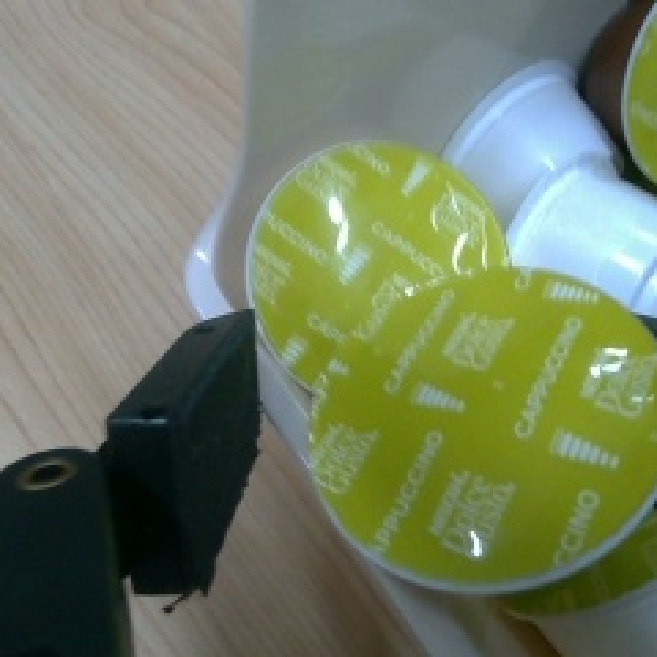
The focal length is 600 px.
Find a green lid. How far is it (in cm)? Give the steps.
Position in the image: (491, 431)
Edges: (356, 543), (636, 319)
Apparent span = sqrt((636 - 356)^2 + (543 - 319)^2) = 359 px
Real span ≈ 5.1 cm
Depth = focal length * real span / apparent span = 600 * 5.1 / 359 = 8.5 cm
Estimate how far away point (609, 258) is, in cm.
12.0
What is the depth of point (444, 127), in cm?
14.4
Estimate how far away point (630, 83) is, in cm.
13.2
